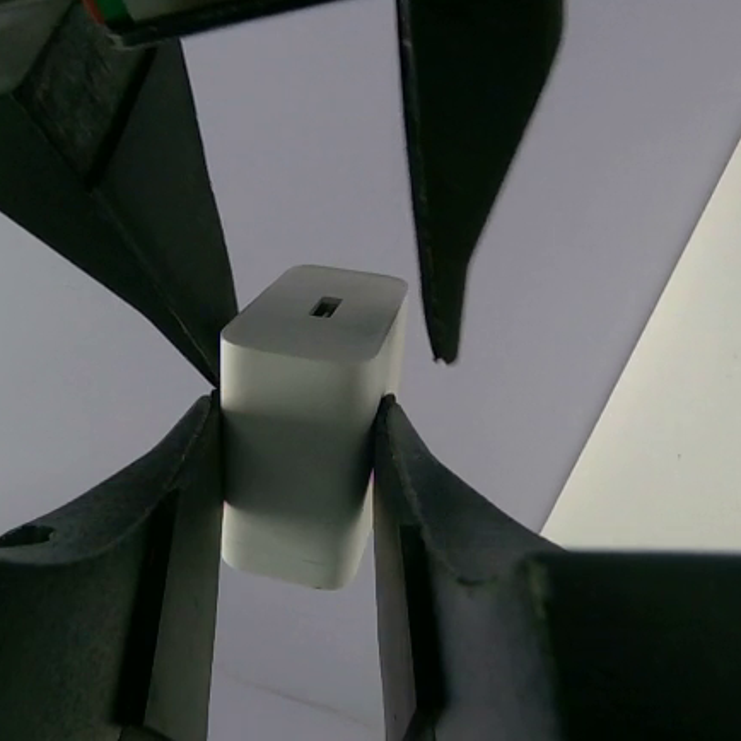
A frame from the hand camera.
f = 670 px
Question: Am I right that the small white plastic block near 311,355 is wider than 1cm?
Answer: Yes

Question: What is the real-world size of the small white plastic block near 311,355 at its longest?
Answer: 7cm

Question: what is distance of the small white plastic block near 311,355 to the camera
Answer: 12cm

